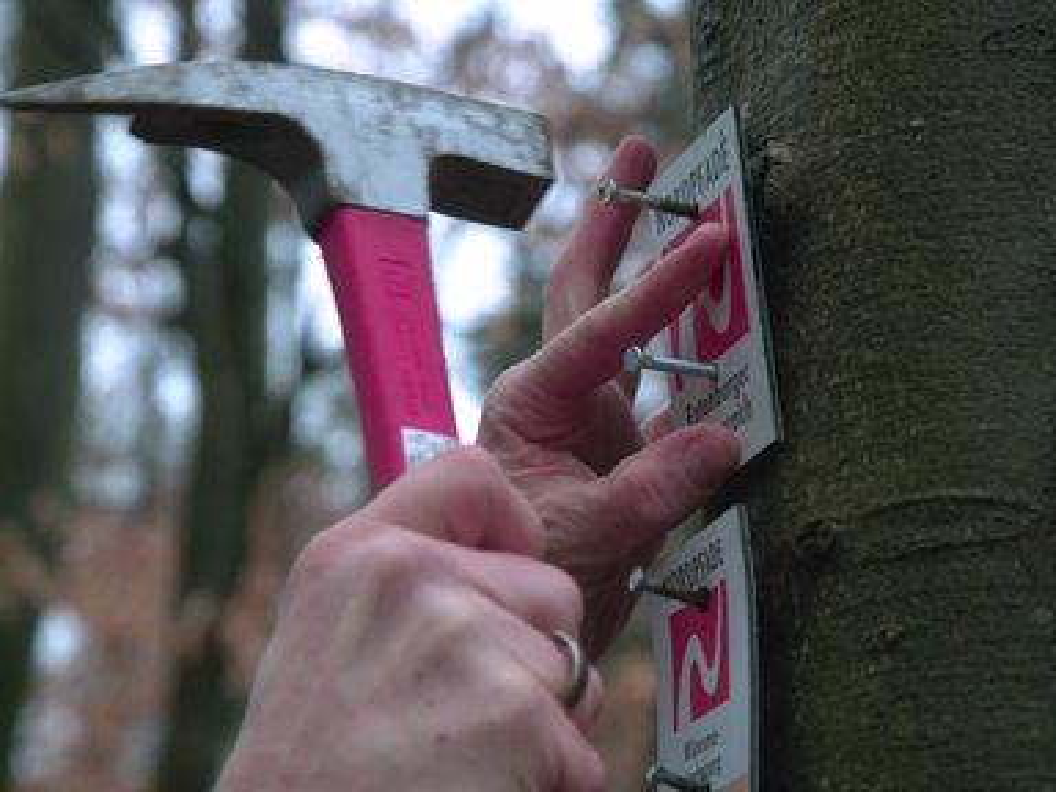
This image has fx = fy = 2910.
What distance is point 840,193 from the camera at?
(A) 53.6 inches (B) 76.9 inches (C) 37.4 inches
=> (C)
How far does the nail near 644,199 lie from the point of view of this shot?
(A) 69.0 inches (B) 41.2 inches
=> (B)
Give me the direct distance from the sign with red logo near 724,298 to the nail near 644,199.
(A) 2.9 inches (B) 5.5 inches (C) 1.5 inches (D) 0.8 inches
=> (A)
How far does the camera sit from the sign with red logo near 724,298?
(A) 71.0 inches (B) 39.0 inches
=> (B)
